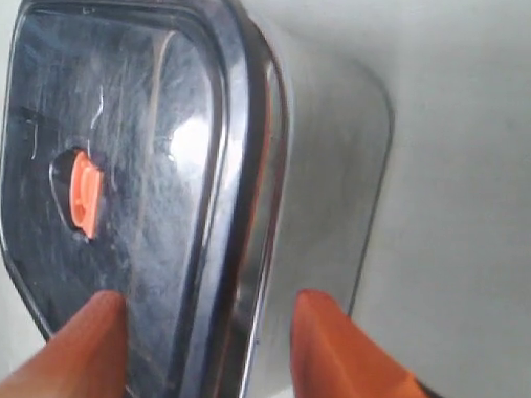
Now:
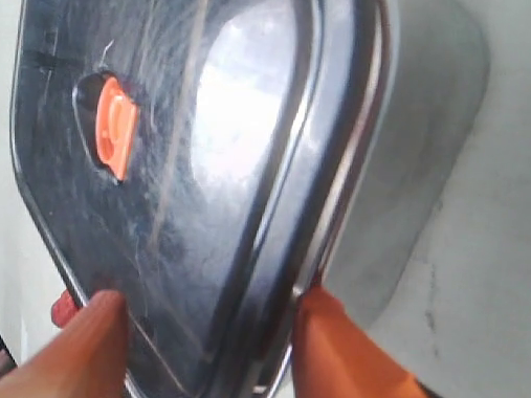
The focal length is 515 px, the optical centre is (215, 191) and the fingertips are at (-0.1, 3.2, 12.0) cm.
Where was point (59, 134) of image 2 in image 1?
[39, 208]
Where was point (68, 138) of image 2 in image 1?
[47, 210]
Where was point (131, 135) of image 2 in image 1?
[97, 197]
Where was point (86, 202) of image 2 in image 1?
[63, 266]
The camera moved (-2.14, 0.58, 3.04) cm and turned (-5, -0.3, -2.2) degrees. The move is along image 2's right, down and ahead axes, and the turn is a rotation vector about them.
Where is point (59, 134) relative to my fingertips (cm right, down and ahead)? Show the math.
Match in image 1: (39, 208)
Lens distortion: small
Corrected for the turn = (39, 208) rotated by (5, 0.3, 2.2) degrees = (42, 156)
Disparity in y = 156 − 134 = 22 px
Pixels from centre = 156 − 191 = -35 px
Depth = (focal length × move down − pixels from centre × move ahead) ÷ disparity = (515 × 0.58 − (-35) × 3.04) ÷ 22 = (298.7 − (-106.4)) ÷ 22 = 405.1 ÷ 22 = 18.4 cm
Right of the camera = (x − centre x) × depth ÷ focal length = (59 − 215) × 18.4 ÷ 515 = -5.6 cm
Down from the camera = (y − centre y) × depth ÷ focal length = (134 − 191) × 18.4 ÷ 515 = -2.0 cm
Offset = (right, down, depth) − fingertips = (-5.6, -2.0, 18.4) − (-0.1, 3.2, 12.0) = (-5.5, -5.2, 6.4) cm
Between the fingers? no
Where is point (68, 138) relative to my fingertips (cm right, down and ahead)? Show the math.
Match in image 1: (47, 210)
Lens distortion: small
Corrected for the turn = (47, 210) rotated by (5, 0.3, 2.2) degrees = (50, 159)
Disparity in y = 159 − 138 = 21 px
Pixels from centre = 159 − 191 = -32 px
Depth = (focal length × move down − pixels from centre × move ahead) ÷ disparity = (515 × 0.58 − (-32) × 3.04) ÷ 21 = (298.7 − (-97.28)) ÷ 21 = 395.98 ÷ 21 = 18.9 cm
Right of the camera = (x − centre x) × depth ÷ focal length = (68 − 215) × 18.9 ÷ 515 = -5.4 cm
Down from the camera = (y − centre y) × depth ÷ focal length = (138 − 191) × 18.9 ÷ 515 = -1.9 cm
Offset = (right, down, depth) − fingertips = (-5.4, -1.9, 18.9) − (-0.1, 3.2, 12.0) = (-5.3, -5.1, 6.9) cm
Between the fingers? no
